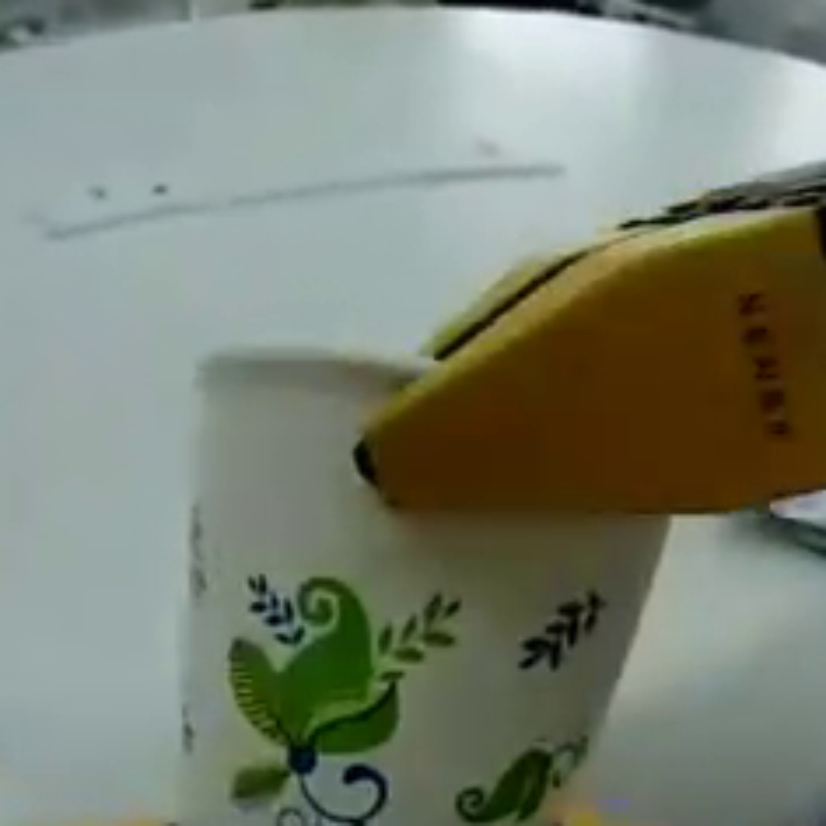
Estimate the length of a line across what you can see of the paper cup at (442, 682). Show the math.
Physical size ≈ 5.5 cm
Opposite edges: (188, 666), (611, 694)
Size in pixels = √((611 - 188)² + (694 - 666)²) = 424 px
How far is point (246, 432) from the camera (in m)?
0.082
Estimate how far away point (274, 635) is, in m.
0.084
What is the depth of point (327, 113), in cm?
45.6
